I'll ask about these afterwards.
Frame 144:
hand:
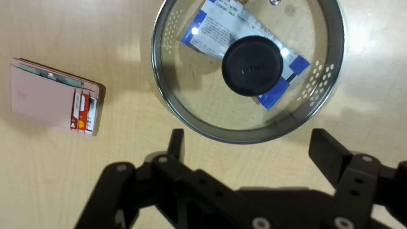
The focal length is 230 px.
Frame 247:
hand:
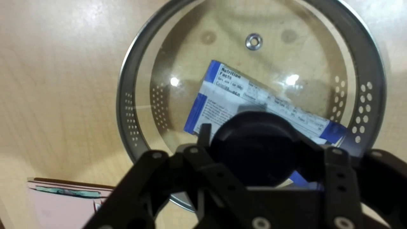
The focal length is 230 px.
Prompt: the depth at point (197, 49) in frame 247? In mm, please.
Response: Approximately 208 millimeters.

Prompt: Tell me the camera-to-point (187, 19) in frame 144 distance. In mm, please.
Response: Approximately 268 millimeters.

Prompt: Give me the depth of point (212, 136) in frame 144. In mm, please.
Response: Approximately 308 millimeters.

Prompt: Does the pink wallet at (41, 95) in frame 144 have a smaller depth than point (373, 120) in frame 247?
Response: No.

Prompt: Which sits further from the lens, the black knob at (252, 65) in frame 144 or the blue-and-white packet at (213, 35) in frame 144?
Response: The blue-and-white packet.

